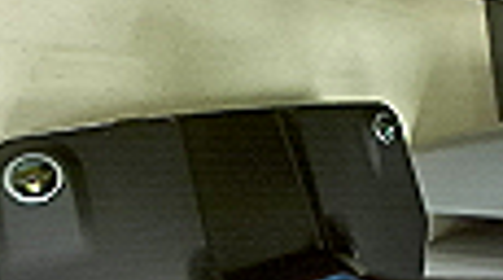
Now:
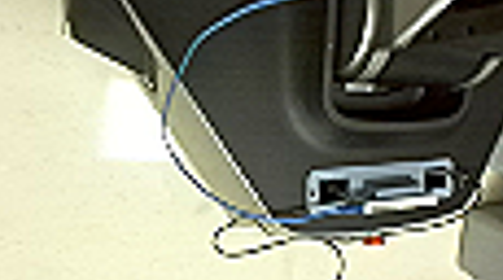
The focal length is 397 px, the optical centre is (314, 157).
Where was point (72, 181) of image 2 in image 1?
out of view
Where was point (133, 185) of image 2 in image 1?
out of view
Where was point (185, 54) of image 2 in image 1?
out of view
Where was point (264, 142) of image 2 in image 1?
out of view
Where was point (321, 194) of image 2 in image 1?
out of view
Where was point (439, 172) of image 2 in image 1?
out of view
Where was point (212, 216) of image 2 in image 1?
out of view
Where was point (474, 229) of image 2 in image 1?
out of view
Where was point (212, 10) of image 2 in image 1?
out of view
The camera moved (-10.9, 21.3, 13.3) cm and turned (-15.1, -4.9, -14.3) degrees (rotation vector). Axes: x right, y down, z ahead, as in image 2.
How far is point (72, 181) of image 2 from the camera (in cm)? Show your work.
Same point in image 1: out of view, so can't triangulate
Depth ≈ 67.0 cm
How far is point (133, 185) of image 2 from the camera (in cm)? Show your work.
Same point in image 1: out of view, so can't triangulate
Depth ≈ 70.8 cm
